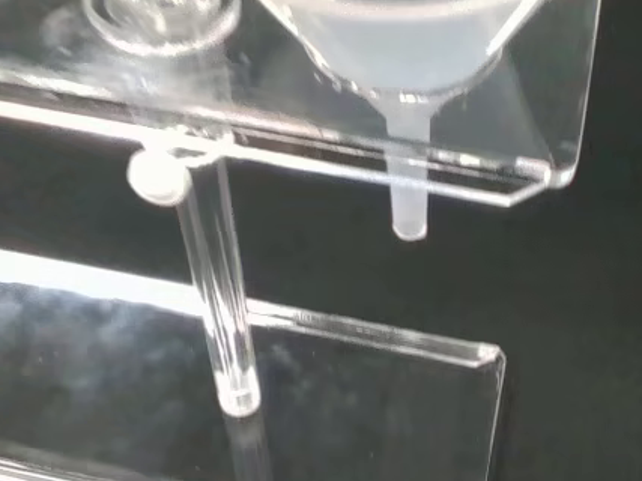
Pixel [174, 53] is 0.189 m above the work surface.
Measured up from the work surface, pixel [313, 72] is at 0.189 m.
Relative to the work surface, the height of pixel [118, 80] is 0.189 m.
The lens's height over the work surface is 0.323 m.
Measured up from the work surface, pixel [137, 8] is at 0.192 m.
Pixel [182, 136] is 0.182 m above the work surface.
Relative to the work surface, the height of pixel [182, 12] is 0.192 m.
